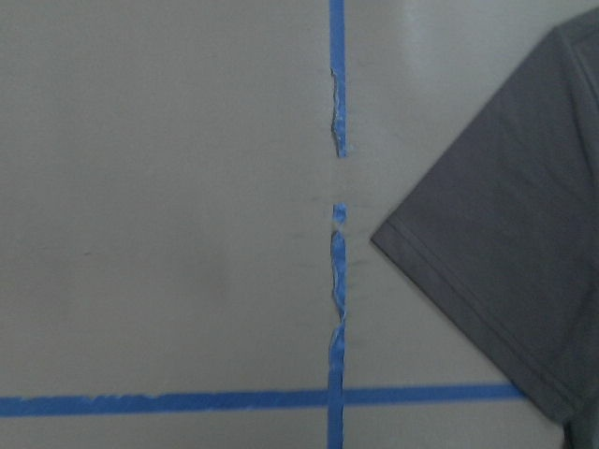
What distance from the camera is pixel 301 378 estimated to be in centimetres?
25.7

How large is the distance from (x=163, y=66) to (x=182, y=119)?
3.5cm

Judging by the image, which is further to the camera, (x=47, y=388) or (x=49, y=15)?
(x=49, y=15)

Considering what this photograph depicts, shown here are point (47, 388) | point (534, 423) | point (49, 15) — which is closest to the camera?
point (47, 388)

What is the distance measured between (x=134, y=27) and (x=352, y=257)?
0.639 feet

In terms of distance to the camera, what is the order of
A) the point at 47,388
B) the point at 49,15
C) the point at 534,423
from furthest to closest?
the point at 534,423, the point at 49,15, the point at 47,388

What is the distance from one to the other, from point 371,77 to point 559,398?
0.245m

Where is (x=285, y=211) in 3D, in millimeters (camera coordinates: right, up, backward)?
(-9, 9, -268)

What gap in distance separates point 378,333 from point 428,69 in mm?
181

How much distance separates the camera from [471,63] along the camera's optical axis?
30.7 centimetres

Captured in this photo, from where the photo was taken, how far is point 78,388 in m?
0.234

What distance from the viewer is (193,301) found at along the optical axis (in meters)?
0.251

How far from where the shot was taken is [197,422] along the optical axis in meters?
0.243

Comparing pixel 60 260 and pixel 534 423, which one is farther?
pixel 534 423

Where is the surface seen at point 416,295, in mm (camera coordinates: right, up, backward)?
(74, -43, -277)

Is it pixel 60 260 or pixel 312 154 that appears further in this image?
pixel 312 154

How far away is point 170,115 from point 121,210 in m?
0.064

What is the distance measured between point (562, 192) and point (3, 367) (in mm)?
365

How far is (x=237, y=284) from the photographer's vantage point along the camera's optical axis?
25.7 centimetres

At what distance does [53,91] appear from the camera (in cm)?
25.2

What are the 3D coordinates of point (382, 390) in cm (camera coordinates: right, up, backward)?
(5.0, -10.0, -26.5)

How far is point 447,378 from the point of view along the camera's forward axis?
27.3cm

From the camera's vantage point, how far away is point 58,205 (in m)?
0.244
